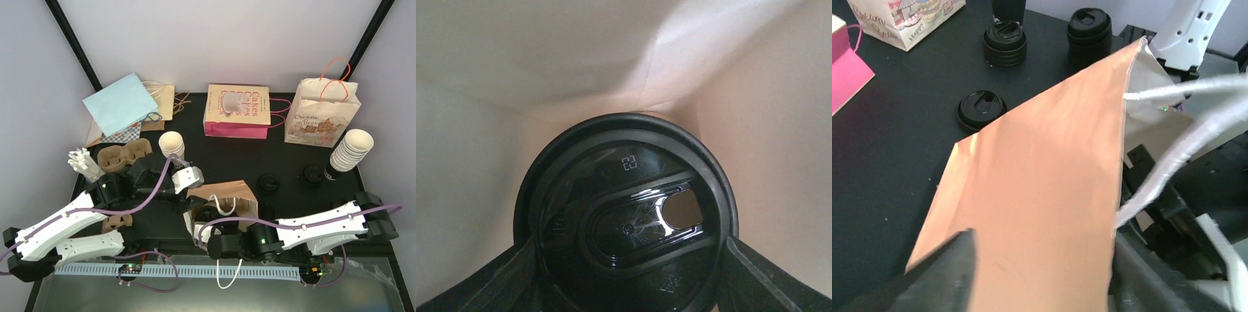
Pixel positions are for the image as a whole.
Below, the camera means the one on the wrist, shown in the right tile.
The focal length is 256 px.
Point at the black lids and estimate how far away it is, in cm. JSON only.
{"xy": [981, 108], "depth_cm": 43.3}
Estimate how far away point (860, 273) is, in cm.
31.7
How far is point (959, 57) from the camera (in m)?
0.53
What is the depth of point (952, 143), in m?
0.42
